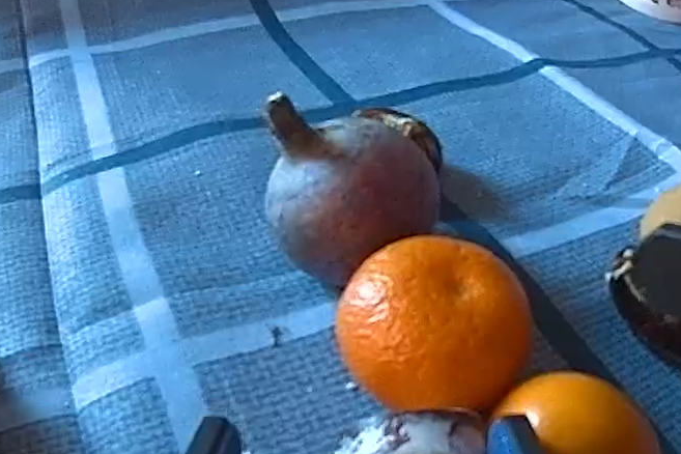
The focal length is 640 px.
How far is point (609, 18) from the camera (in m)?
0.370
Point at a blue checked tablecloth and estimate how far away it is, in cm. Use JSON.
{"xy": [128, 102], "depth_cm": 25.7}
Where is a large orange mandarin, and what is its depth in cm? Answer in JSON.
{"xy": [433, 324], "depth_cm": 13.8}
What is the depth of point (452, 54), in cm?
30.8
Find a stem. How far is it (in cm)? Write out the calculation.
Position in the image: (292, 126)
Edge pixels: (265, 101), (313, 155)
Apparent size = sqrt((313 - 265)^2 + (155 - 101)^2) = 72 px
Real size ≈ 1.9 cm
Distance = focal length * real size / apparent size = 640 * 1.9 / 72 = 16.9 cm
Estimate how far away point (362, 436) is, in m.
0.122
